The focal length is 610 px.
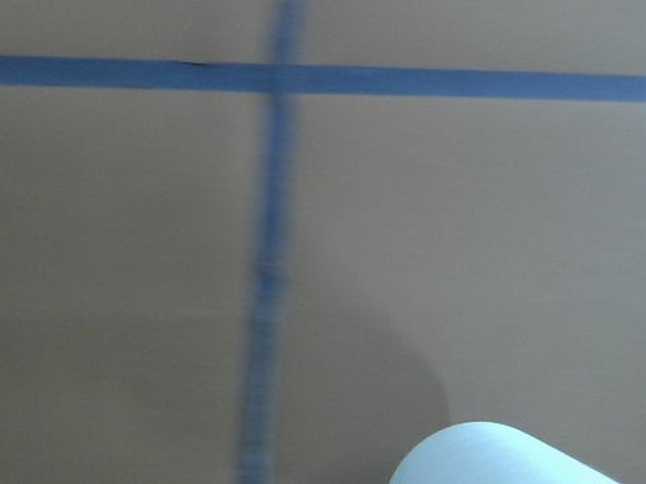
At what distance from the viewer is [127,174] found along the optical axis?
213 mm

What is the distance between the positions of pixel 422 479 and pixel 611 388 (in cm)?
9.3

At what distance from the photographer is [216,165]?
0.215 m

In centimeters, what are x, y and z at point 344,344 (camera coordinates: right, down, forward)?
(0.8, 3.7, 21.7)

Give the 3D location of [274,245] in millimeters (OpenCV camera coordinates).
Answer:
(-17, 1, 216)

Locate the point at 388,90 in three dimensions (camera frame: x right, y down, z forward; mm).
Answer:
(24, -55, 222)

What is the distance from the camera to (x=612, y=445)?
0.225 m

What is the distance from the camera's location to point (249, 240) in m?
0.215

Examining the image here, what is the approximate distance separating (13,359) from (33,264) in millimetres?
32

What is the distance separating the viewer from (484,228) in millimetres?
223

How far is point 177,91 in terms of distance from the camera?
215mm

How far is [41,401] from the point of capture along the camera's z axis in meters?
0.209

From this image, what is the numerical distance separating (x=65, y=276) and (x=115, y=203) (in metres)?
0.030

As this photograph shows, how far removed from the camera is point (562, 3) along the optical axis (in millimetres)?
227

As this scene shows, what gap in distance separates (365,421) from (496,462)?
0.056m

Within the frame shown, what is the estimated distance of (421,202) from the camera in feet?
0.724

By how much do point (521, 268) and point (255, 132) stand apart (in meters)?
0.108
